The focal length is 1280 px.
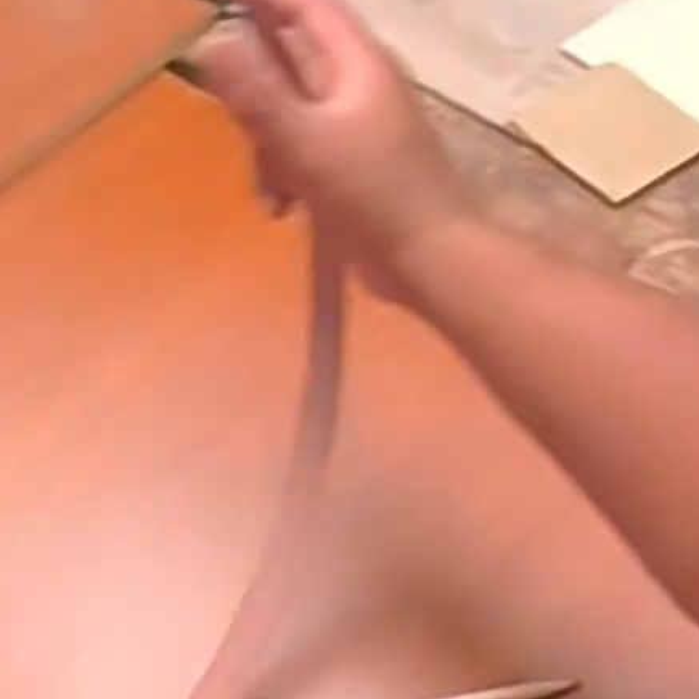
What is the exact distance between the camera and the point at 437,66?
965mm

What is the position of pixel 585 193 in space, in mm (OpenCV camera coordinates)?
(162, -108, 877)

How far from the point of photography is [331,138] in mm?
466

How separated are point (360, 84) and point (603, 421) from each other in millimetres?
160

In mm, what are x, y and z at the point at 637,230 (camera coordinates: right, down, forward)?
(192, -80, 857)

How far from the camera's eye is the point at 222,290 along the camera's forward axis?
0.788 meters

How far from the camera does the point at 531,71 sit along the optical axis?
3.133 ft

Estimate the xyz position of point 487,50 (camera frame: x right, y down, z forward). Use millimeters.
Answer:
(105, -229, 965)

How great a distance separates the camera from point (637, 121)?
917mm

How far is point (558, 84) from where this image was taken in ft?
3.113

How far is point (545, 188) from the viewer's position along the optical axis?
884 millimetres

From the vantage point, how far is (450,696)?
2.007ft

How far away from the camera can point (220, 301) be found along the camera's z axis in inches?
30.89
